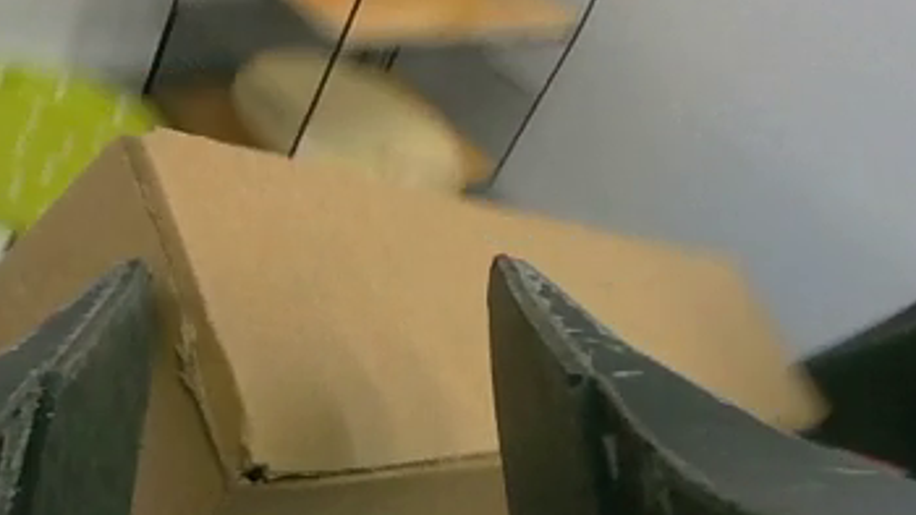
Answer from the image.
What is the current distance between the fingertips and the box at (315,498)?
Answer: About 3.1 centimetres.
